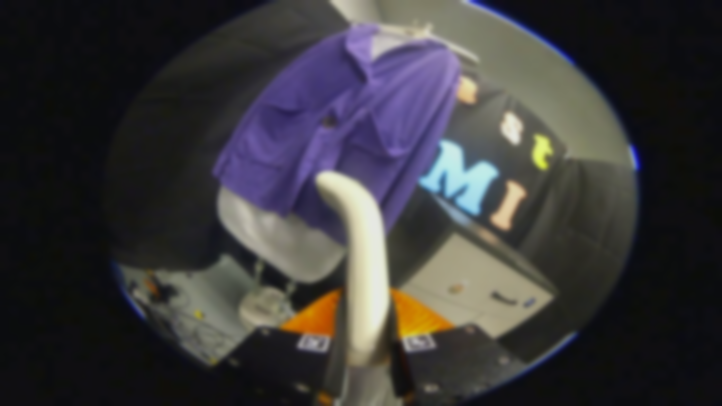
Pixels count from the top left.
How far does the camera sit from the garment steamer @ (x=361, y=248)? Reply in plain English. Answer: Looks like 0.131 m.
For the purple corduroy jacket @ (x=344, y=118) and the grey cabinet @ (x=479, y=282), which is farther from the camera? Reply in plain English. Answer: The farther one is the grey cabinet.
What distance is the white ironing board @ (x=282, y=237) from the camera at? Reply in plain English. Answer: Maybe 0.337 m.
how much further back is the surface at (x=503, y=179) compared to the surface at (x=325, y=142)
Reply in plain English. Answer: by 0.520 m
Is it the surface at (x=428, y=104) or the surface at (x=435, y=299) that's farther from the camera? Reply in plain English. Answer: The surface at (x=435, y=299) is further.
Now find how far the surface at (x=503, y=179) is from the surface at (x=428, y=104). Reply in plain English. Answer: They're about 0.811 m apart.
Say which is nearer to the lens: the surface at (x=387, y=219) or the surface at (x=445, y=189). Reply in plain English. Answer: That would be the surface at (x=387, y=219).
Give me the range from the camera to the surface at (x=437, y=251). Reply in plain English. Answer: 0.308 m from the camera.
